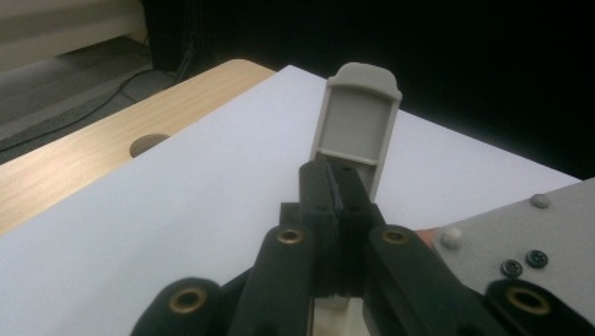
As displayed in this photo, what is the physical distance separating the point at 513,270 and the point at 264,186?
0.24 meters

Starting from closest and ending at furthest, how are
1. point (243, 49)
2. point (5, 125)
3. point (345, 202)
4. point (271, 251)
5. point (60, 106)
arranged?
point (271, 251) < point (345, 202) < point (243, 49) < point (5, 125) < point (60, 106)

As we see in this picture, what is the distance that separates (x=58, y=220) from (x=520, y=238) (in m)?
0.30

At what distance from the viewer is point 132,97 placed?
4.946 ft

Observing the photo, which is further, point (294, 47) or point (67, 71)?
point (67, 71)

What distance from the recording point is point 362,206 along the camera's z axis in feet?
0.28

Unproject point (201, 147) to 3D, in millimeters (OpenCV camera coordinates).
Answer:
(-102, -22, 332)

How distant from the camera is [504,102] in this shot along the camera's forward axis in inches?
22.79

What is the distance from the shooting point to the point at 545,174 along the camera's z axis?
14.95 inches

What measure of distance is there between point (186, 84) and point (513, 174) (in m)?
0.45

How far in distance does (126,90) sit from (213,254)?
5.173 feet

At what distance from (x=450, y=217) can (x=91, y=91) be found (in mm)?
1694

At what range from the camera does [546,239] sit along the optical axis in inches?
3.32

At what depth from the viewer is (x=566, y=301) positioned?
74 millimetres

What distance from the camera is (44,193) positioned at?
0.29m

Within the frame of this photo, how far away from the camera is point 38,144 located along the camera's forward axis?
1208 mm

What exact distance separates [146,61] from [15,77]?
0.60m

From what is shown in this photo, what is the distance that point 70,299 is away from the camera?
205 mm

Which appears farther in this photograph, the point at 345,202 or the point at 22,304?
the point at 22,304

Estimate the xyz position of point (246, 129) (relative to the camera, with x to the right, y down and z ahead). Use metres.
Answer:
(-0.059, -0.045, 0.364)

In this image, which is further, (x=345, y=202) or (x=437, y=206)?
(x=437, y=206)

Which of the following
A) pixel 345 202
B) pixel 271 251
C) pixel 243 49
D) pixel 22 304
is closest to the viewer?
pixel 271 251

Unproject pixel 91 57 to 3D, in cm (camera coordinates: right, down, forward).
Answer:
(-113.3, -61.0, 170.1)
